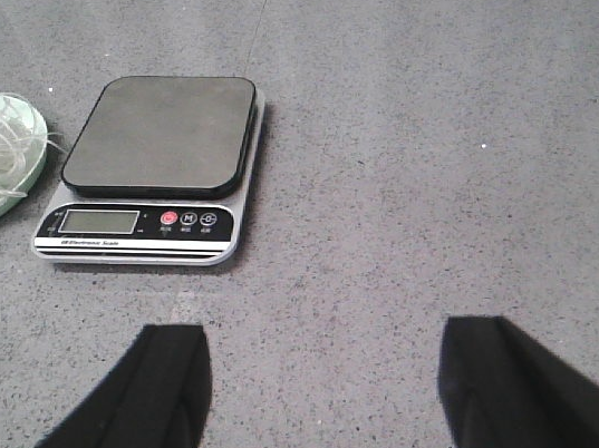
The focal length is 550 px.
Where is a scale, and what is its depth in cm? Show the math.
Position in the image: (153, 190)
Edges: (63, 168), (251, 172)
Apparent span = sqrt((251 - 63)^2 + (172 - 168)^2) = 188 px
Physical span: about 14.2 cm
Distance from the camera = focal length * physical span / apparent span = 550 * 14.2 / 188 = 41.5 cm
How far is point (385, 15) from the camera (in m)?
0.64
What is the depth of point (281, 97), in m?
0.54
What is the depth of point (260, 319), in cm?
36.7
